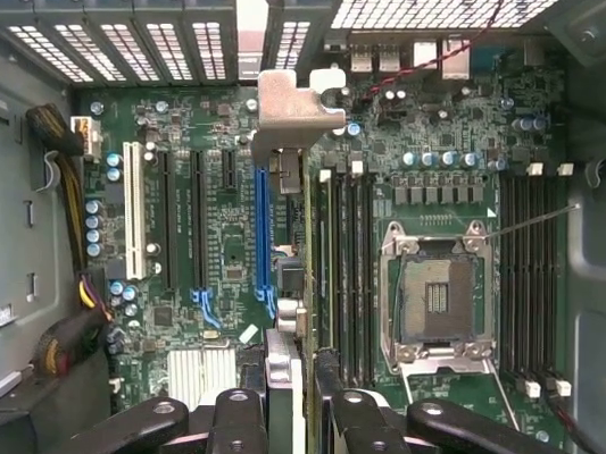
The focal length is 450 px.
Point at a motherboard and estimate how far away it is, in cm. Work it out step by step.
Position in the image: (439, 164)
Opposite edges: (86, 239), (560, 254)
Size in pixels = sqrt((560 - 86)^2 + (254 - 239)^2) = 474 px
Physical size: about 31.3 cm
Distance = focal length * physical size / size in pixels = 450 * 31.3 / 474 = 29.7 cm
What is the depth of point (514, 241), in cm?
29.8
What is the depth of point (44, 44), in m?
0.213
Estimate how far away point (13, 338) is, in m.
0.212
